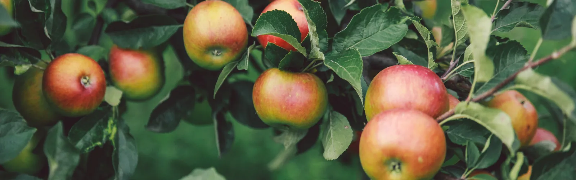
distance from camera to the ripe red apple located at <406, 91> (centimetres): 51.8
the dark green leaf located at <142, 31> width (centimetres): 3.7
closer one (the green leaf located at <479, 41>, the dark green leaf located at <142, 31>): green leaf
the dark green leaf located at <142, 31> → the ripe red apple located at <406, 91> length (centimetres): 32.9
